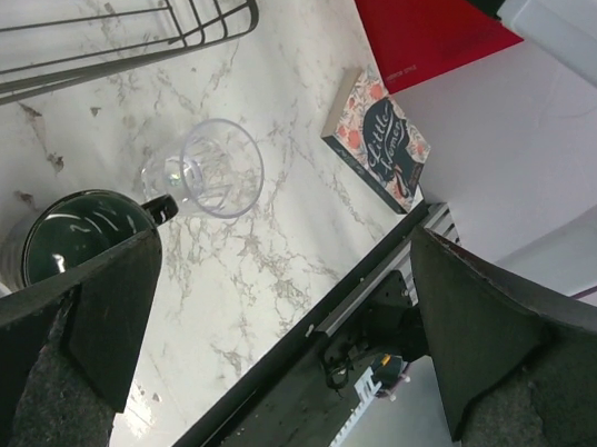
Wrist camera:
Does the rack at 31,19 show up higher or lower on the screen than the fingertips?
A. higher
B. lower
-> A
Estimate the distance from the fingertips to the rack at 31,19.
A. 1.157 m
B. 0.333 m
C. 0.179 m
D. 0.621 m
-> B
